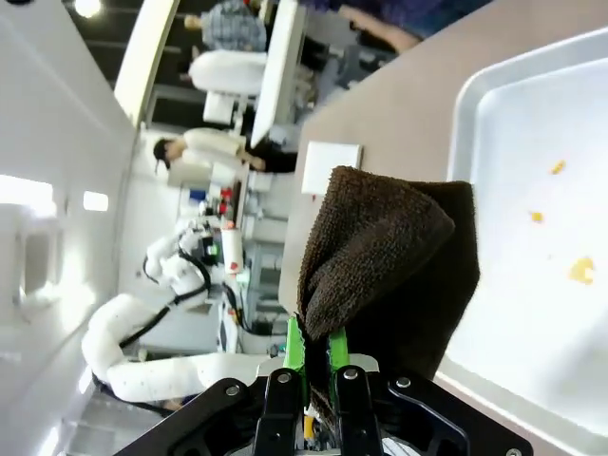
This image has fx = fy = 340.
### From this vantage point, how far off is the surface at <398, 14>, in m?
0.524 metres.

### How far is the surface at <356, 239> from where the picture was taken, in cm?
13.0 centimetres.

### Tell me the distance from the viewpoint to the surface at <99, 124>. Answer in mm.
3627 millimetres.

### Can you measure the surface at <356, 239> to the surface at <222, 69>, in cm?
391.9 centimetres.

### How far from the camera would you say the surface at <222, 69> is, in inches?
137.0 inches.

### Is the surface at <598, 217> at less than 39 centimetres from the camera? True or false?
True.

